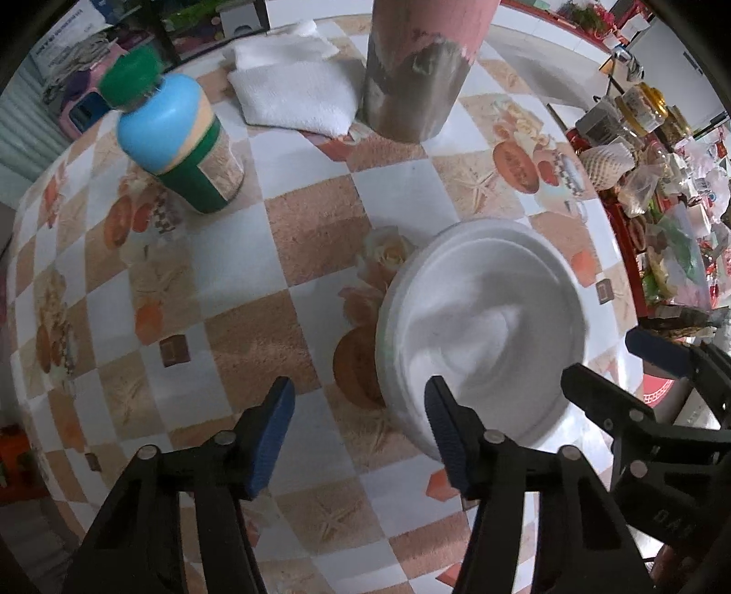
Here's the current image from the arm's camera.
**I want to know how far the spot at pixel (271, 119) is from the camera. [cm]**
Approximately 17.0 cm.

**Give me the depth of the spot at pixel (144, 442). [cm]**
Approximately 15.5 cm.

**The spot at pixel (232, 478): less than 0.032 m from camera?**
No.

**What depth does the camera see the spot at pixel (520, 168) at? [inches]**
Approximately 7.4 in.

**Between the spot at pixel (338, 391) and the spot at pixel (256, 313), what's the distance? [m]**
Approximately 0.071 m.

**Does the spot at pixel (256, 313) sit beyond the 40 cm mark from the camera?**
No.

